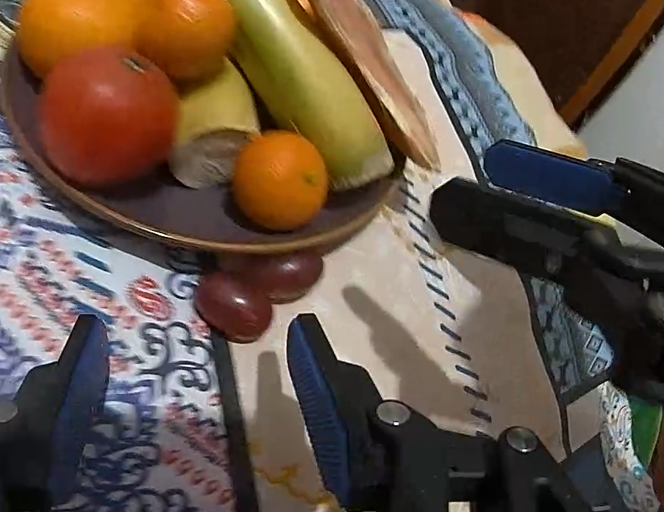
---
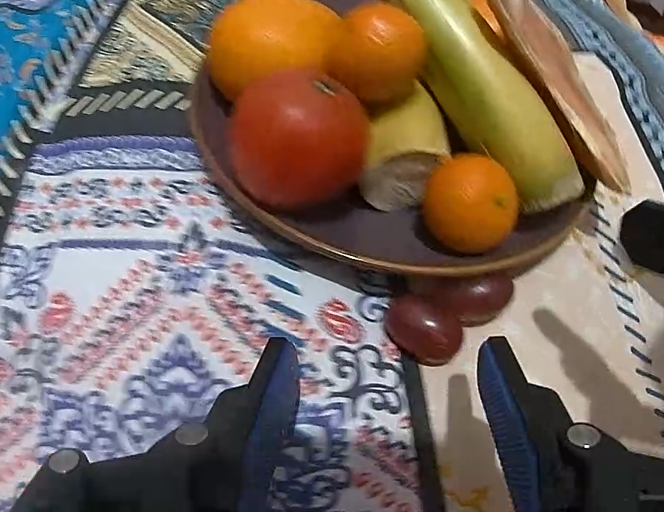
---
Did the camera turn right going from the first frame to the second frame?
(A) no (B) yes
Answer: (A)
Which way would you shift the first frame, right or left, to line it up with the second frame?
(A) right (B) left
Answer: (A)
